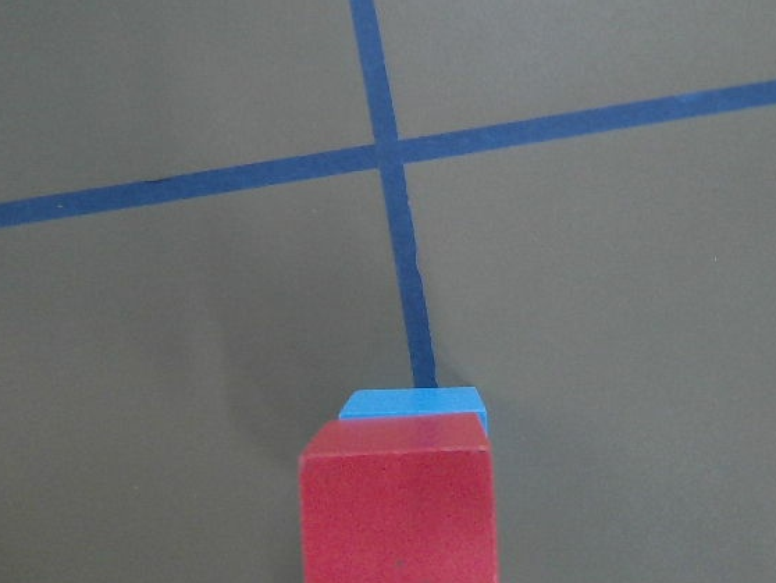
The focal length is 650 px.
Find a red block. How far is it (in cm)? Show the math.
Pixel: (397, 490)
Endpoints: (302, 513), (492, 505)
Size in the image = √((492 − 302)² + (513 − 505)²) = 190 px
True size ≈ 5.1 cm
Distance from the camera = focal length × true size ÷ size in the image = 650 × 5.1 ÷ 190 = 17.4 cm
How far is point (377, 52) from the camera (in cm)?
26.9
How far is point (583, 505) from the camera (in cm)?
26.6
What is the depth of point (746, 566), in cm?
26.6
